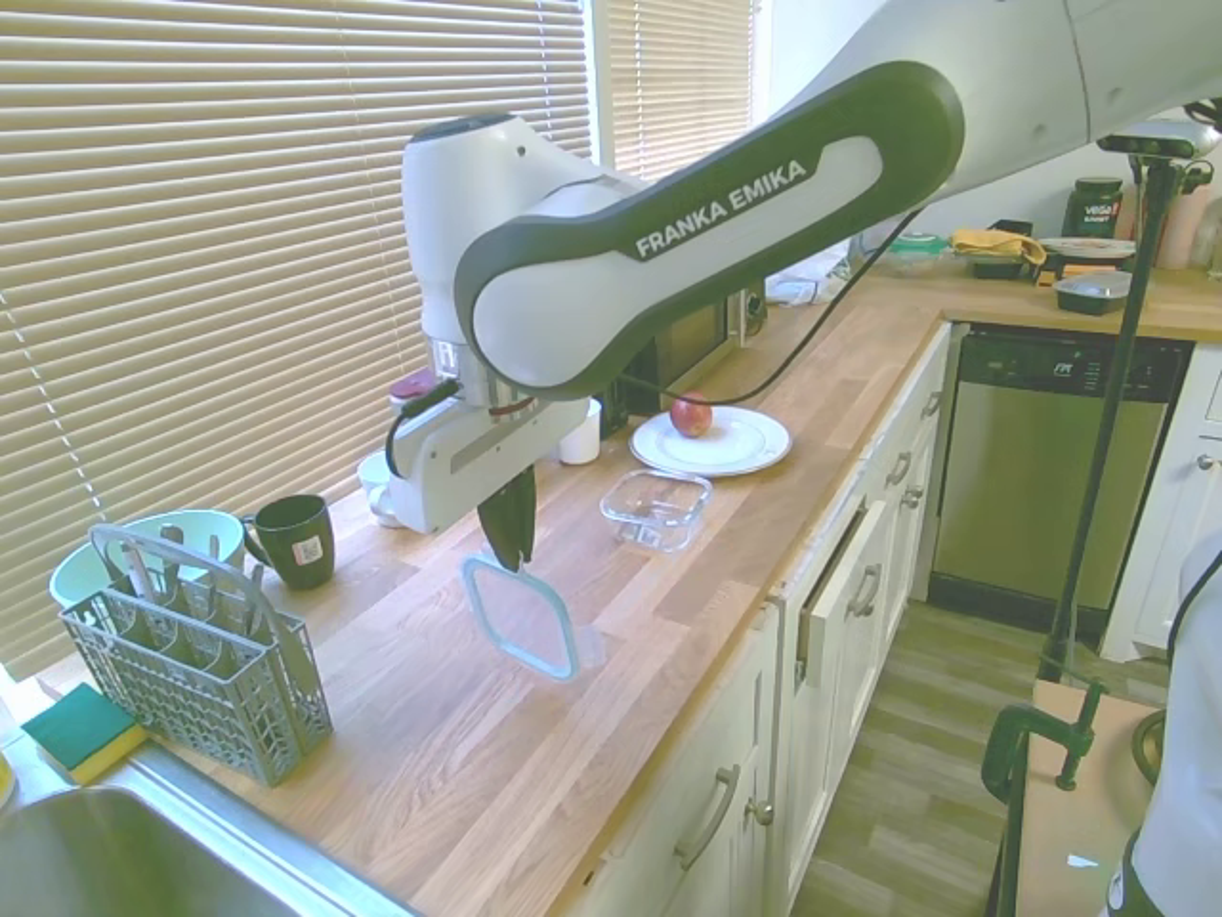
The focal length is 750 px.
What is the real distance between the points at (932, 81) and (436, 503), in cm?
37.5
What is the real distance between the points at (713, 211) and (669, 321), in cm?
5.8
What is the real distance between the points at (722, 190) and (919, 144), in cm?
8.3
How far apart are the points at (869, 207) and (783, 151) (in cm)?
4.5
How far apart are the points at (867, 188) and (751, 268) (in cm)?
5.9
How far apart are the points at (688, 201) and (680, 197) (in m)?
0.004
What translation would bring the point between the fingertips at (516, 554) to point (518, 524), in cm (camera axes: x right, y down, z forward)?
0.6, -2.9, -3.2
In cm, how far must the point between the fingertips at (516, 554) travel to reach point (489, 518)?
5.3
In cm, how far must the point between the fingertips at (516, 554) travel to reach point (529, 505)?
5.3
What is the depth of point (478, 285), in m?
0.379
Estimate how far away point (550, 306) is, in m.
0.368
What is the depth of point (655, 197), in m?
0.345
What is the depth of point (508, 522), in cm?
61.0
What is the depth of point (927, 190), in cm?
33.2
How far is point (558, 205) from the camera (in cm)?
41.3
